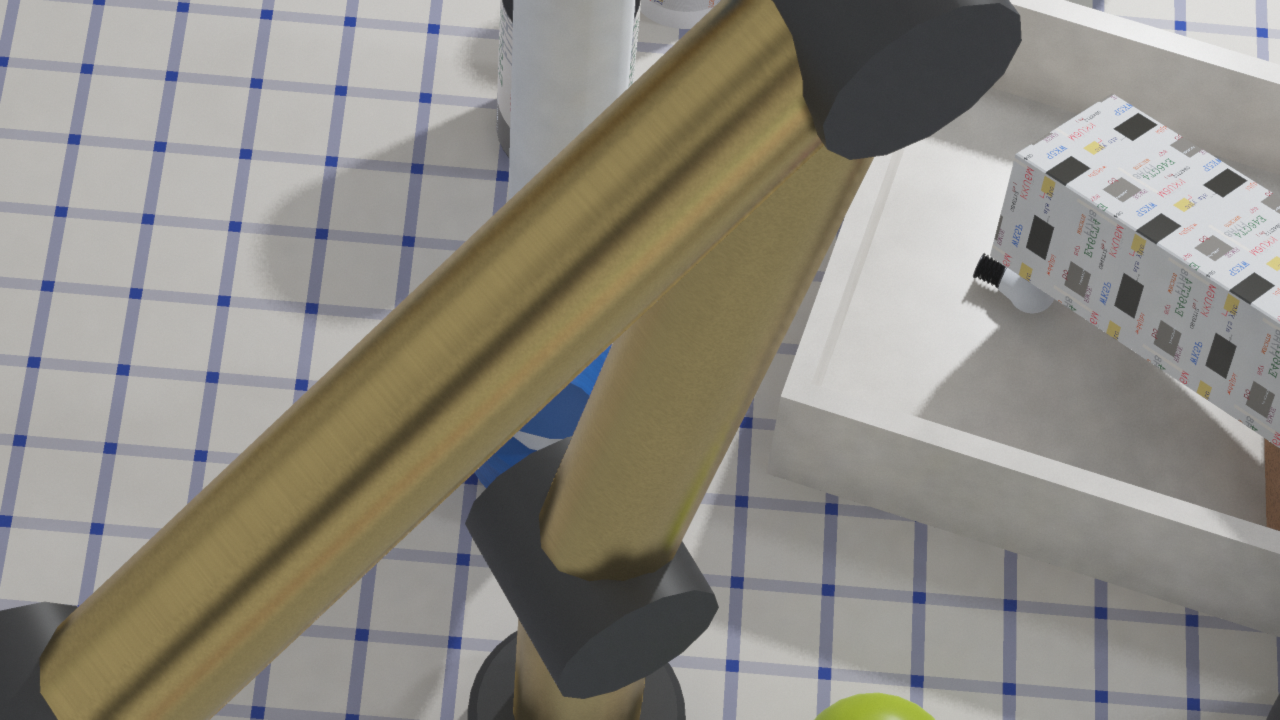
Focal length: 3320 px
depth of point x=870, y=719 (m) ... 1.44
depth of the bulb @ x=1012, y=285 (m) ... 1.61
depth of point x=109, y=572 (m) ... 1.53
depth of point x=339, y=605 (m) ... 1.52
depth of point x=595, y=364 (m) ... 1.46
